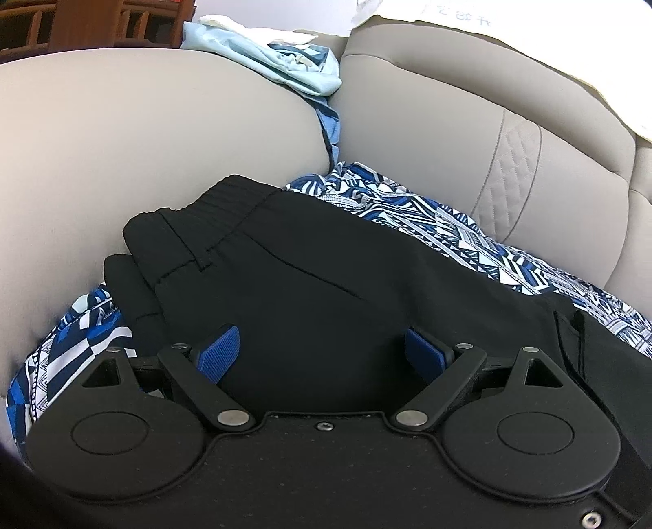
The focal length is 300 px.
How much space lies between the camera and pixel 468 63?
1.428ft

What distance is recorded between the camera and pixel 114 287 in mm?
140

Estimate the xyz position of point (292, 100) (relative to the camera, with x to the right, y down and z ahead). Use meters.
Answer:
(-0.051, -0.241, 0.423)

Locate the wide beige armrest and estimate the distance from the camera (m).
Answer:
(142,142), 0.195 m

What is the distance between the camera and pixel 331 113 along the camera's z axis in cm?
49.6

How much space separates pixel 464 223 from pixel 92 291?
1.623 feet

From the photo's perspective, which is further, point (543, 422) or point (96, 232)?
point (96, 232)

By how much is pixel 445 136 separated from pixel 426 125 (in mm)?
38

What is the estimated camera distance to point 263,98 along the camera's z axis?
1.183 ft

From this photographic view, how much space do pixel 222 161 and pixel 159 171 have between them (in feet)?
0.25

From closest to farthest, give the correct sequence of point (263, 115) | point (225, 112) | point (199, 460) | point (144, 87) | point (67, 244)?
point (199, 460) < point (67, 244) < point (144, 87) < point (225, 112) < point (263, 115)

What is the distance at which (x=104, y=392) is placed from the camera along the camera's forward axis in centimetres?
5.8

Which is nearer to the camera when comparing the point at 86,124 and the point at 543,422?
the point at 543,422

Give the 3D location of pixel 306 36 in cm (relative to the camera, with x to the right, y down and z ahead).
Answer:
(-4.7, -54.3, 60.1)

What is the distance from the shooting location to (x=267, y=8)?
0.74m

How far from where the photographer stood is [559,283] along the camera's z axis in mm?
324

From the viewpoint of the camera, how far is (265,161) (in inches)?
13.15

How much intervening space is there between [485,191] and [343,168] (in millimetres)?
244

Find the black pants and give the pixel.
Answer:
(326,285)
